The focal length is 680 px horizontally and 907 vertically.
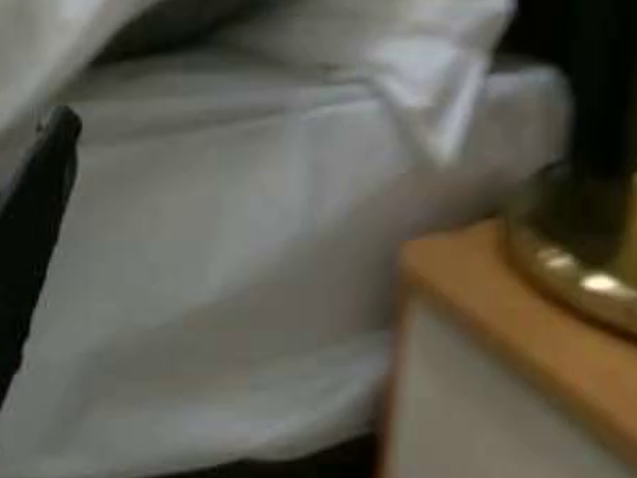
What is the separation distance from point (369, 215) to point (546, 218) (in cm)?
14.7

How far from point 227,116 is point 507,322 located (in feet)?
0.732

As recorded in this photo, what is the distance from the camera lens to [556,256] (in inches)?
19.74

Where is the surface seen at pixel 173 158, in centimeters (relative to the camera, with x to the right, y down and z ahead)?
(-9.8, -4.2, 46.1)

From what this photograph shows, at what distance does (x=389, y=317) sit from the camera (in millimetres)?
584

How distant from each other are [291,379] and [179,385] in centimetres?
9.3

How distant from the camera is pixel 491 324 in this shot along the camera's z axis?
1.543ft

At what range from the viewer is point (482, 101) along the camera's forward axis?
0.605 meters

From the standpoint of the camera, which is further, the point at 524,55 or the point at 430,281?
the point at 524,55

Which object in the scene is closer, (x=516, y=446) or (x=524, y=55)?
(x=516, y=446)

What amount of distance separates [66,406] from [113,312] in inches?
2.02

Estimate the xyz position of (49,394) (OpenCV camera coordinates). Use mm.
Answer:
(-166, 71, 426)

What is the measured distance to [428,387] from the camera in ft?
1.746

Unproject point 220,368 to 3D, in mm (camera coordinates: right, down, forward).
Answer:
(-71, 69, 499)

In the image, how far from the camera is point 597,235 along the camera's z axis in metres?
0.528

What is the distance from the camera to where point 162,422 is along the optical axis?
1.569 ft

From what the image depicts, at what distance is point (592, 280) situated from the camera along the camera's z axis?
0.477 metres

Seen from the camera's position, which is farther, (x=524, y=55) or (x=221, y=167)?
(x=524, y=55)

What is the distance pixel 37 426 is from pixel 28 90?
0.157 m

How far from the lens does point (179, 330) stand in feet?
1.541

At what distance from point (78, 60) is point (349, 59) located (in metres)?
0.233
